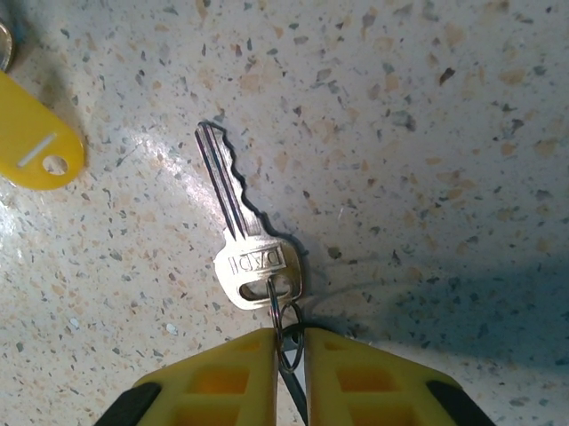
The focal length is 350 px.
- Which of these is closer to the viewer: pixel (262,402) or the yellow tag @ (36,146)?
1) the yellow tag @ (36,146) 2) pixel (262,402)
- 2
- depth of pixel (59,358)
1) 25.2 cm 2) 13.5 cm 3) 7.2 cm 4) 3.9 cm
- 2
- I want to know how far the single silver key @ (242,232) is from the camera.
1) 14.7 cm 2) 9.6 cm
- 2
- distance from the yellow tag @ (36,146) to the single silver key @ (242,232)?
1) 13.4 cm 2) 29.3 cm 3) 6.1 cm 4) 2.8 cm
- 3
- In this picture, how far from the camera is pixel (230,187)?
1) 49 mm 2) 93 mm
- 2
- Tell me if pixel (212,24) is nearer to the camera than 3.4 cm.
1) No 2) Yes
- 1
